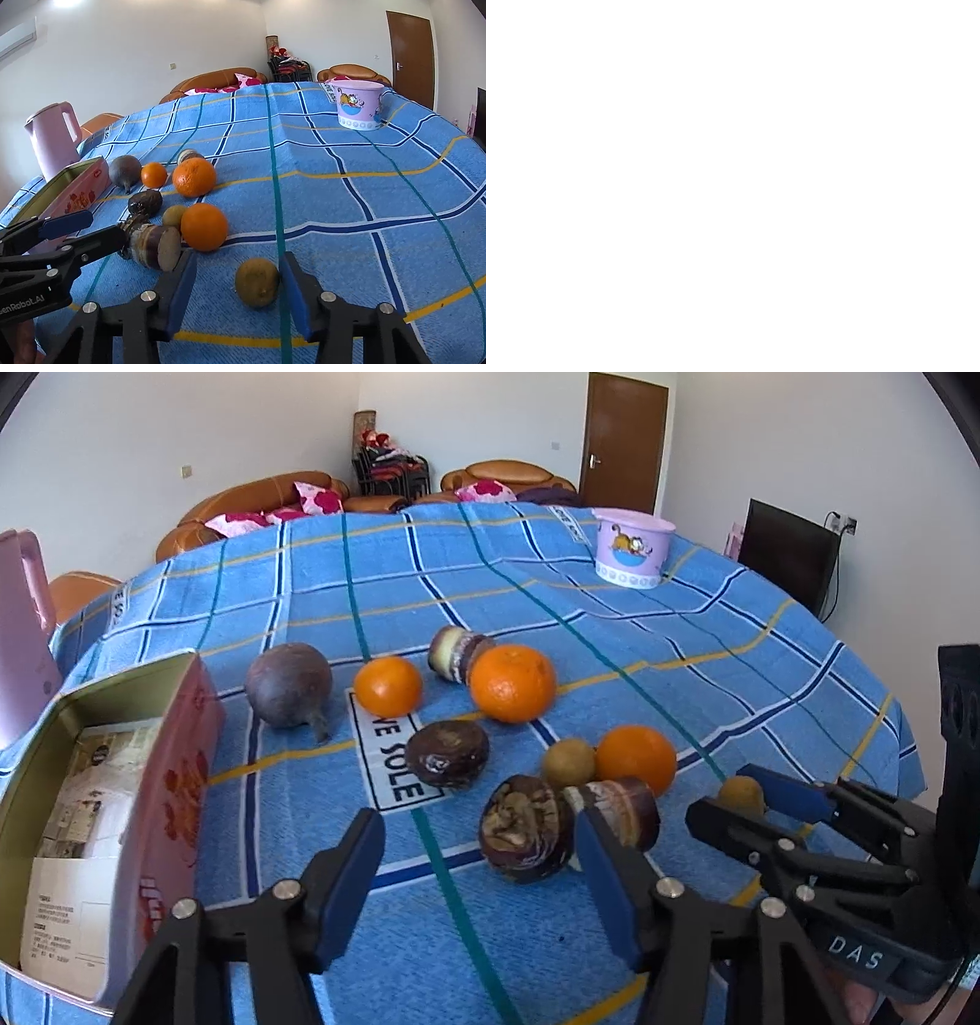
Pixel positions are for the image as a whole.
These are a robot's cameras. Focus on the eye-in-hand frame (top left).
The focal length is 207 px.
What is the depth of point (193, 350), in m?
0.09
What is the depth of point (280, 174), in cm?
21.3
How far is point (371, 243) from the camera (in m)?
0.13
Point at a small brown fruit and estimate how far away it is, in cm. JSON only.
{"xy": [256, 282], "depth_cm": 10.4}
